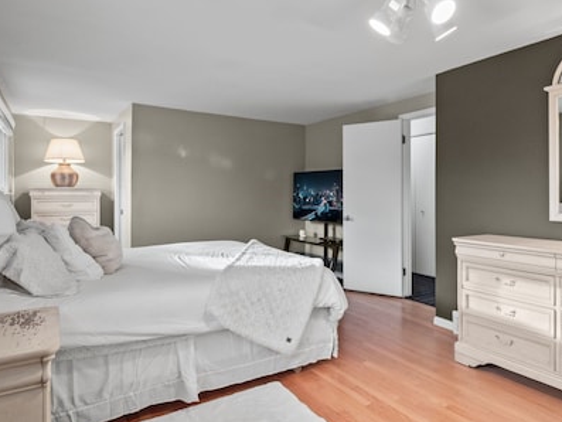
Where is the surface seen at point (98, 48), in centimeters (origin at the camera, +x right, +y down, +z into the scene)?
(-138, -127, 325)

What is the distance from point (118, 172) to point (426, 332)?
16.1 feet

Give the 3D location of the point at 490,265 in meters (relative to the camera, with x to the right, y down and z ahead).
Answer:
(1.41, 0.36, 2.44)

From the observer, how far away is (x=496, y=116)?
2874 mm

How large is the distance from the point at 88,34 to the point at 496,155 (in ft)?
10.4

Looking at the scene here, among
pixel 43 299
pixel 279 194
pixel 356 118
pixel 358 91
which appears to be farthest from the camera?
pixel 279 194

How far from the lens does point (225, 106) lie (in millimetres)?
5168

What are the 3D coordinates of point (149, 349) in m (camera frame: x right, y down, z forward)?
(-0.70, 0.76, 2.39)

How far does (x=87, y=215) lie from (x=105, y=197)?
78cm

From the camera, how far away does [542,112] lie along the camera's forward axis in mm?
2541

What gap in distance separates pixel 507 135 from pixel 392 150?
1586 mm

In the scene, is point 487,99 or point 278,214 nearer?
point 487,99

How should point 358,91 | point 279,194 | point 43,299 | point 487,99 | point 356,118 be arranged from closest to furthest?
point 43,299, point 487,99, point 358,91, point 356,118, point 279,194

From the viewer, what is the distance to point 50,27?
2.89m

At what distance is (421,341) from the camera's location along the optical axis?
121 inches

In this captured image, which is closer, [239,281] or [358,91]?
[239,281]

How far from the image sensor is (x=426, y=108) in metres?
4.01

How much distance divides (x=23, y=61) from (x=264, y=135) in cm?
299

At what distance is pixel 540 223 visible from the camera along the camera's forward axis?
102 inches

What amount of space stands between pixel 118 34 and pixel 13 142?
398 cm

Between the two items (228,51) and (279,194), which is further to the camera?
(279,194)

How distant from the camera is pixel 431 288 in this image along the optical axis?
4686mm

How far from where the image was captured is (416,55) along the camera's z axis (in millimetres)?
2947
